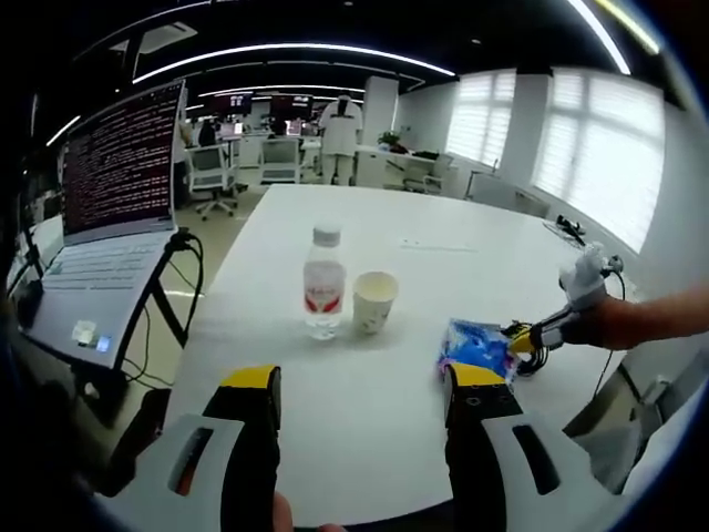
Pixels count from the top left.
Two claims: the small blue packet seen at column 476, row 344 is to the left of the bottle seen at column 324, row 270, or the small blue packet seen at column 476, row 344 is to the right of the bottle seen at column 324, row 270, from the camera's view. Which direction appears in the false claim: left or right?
Left.
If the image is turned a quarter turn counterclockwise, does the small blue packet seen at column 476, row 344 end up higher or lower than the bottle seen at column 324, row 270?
Higher.
